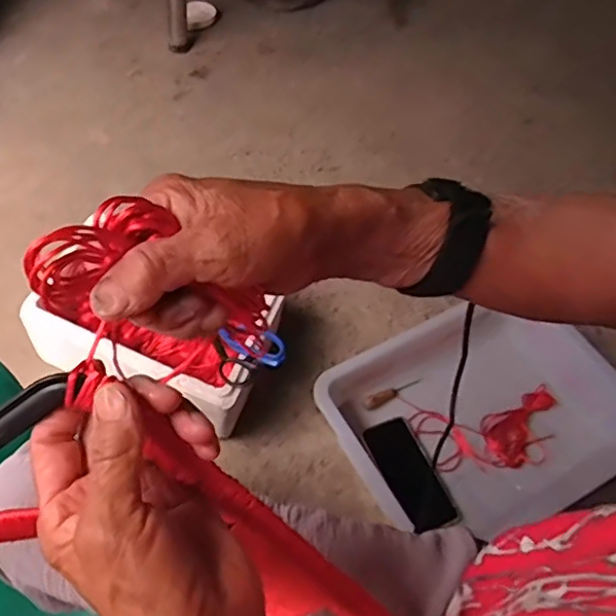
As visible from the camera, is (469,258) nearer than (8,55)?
Yes

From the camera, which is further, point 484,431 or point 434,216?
point 484,431

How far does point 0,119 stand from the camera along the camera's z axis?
4.021 feet

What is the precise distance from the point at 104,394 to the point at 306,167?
114.3 centimetres

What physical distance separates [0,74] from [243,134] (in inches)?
22.99

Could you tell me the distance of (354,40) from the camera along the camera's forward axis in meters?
1.65

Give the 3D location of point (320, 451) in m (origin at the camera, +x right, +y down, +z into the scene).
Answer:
(0.013, 0.217, 0.959)

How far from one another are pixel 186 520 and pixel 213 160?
1164mm

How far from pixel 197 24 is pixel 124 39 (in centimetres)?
19.3

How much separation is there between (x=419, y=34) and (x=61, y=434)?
162.4 centimetres

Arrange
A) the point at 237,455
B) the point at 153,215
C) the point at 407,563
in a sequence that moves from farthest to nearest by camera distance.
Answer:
the point at 237,455, the point at 407,563, the point at 153,215

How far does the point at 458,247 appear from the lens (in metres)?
0.32

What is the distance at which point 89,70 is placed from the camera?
1.34 m

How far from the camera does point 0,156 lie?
1.19 m

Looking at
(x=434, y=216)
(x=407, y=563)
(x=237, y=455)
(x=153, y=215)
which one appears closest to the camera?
(x=153, y=215)

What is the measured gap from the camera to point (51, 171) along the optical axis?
4.023ft

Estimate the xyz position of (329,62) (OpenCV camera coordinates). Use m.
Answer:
(0.046, -0.574, 1.399)

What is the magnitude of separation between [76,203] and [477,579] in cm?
100.0

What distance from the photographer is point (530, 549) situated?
402mm

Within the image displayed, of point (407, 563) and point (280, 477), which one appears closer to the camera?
point (407, 563)

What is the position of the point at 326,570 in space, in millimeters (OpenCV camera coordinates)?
(7, 139, 343)

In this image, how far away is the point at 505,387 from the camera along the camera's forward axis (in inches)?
41.47

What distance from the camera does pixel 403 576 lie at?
0.44 meters
